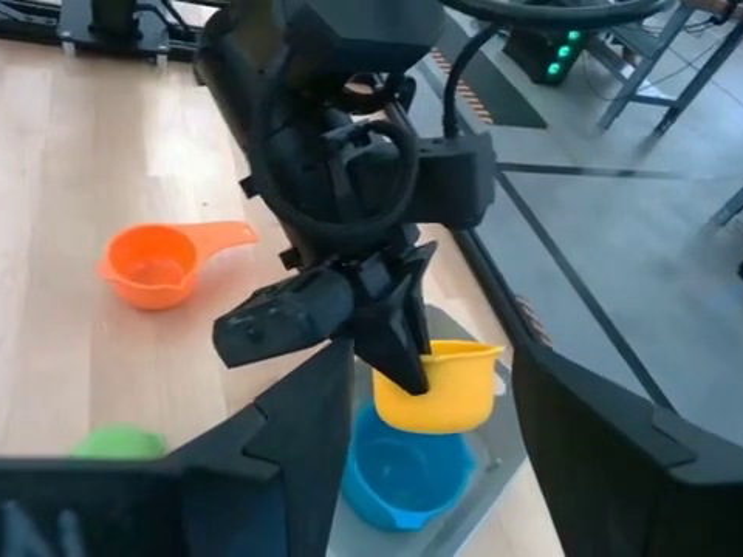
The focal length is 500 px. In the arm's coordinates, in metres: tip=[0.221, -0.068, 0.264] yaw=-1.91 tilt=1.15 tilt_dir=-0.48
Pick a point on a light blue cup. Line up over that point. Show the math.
Light blue cup: at (409, 474)
Going straight down, the gripper lands: below the image
Gap right in the image: about 0.094 m
Gap up in the image: about 0.089 m
Image right, in the arm's axes = (cos(yaw), sin(yaw)) = (cos(-1.91), sin(-1.91)) = (-0.333, -0.943)
Image up, in the arm's axes = (-sin(yaw), cos(yaw)) = (0.943, -0.333)
Move = gap right * image right + gap up * image up = 0.094 * (-0.333, -0.943) + 0.089 * (0.943, -0.333) = (0.053, -0.118) m
Goal = tip + move = (0.221, -0.068) + (0.053, -0.118) = (0.274, -0.186) m
Length of the move = sqrt(0.053^2 + (-0.118)^2) = 0.129 m
Lined up to begin with (within 0.02 m)? 0.129 >= 0.02, so no
